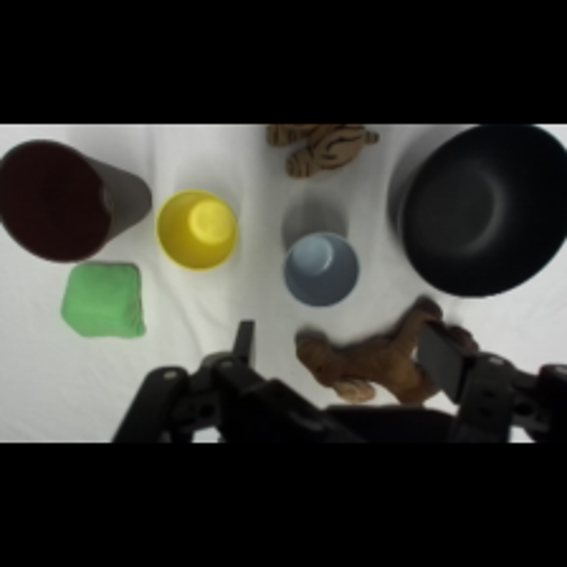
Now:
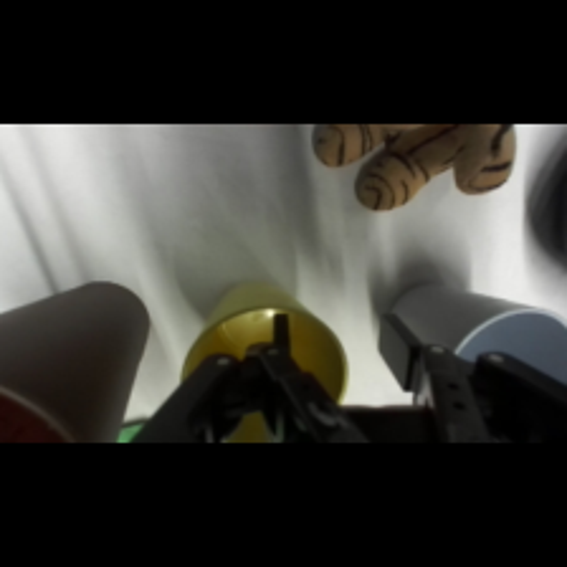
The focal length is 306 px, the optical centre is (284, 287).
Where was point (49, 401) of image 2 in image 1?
[107, 183]
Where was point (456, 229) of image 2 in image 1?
[342, 204]
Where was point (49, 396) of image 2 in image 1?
[107, 182]
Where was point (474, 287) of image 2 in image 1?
[348, 244]
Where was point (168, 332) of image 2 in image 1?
hidden
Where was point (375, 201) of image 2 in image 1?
[291, 170]
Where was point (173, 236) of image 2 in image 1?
[177, 160]
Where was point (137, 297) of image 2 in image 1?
[149, 189]
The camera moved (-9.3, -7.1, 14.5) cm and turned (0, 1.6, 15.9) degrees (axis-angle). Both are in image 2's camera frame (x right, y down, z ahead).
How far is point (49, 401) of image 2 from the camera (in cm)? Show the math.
In image 1: (107, 183)
Lens distortion: small
With the camera's turn undone = (107, 183) rotated by (0, -1.6, -15.9) degrees = (73, 236)
Disparity in y = 236 - 401 = -165 px
Pixels from centre = 236 - 287 = -51 px
Depth = (focal length * move down - pixels from centre * move ahead) / disparity = (306 * (-7.1) - (-51) * 14.5) / (-165) = (-2172.6 - (-739.5)) / (-165) = -1433.1 / (-165) = 8.7 cm
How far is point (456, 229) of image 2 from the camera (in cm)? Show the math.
In image 1: (342, 204)
Lens distortion: small
With the camera's turn undone = (342, 204) rotated by (0, -1.6, -15.9) degrees = (308, 193)
Disparity in x = 308 - 456 = -148 px
Pixels from centre = 308 - 284 = 24 px
Depth = (focal length * move right - pixels from centre * move ahead) / disparity = (306 * (-9.3) - 24 * 14.5) / (-148) = (-2845.8 - 348) / (-148) = -3193.8 / (-148) = 21.6 cm
